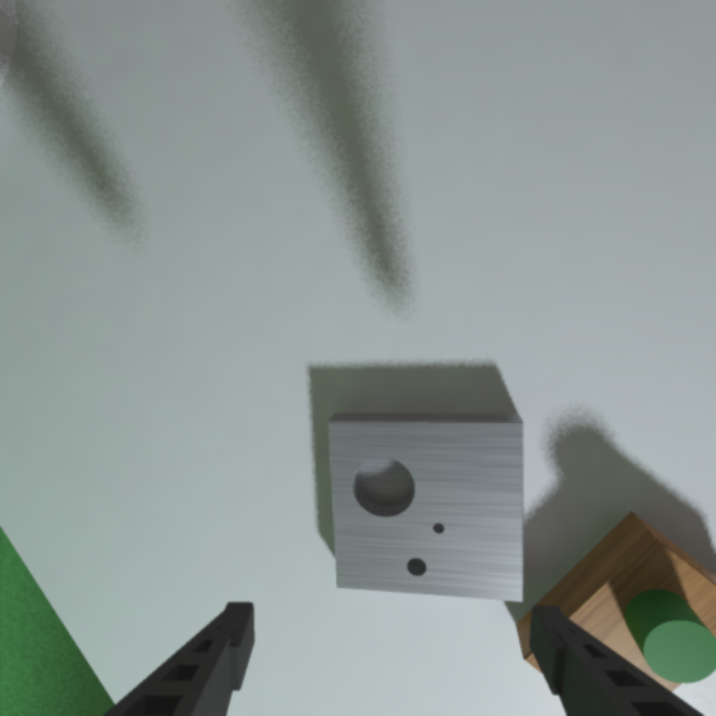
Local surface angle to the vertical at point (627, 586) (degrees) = 90°
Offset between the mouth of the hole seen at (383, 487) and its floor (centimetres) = 1 cm
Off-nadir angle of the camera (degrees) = 13°
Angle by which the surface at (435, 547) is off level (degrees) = 0°
